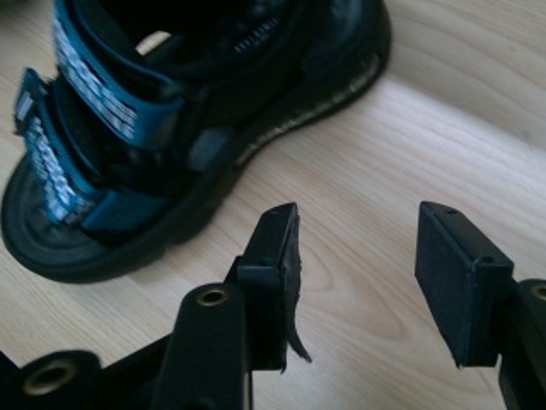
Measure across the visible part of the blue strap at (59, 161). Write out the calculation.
Actual size ≈ 5.8 cm
Endpoints: (15, 119), (129, 227)
Apparent size = sqrt((129 - 15)^2 + (227 - 119)^2) = 157 px
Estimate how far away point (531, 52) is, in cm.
17.0
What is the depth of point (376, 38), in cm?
16.0
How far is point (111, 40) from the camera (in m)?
0.101
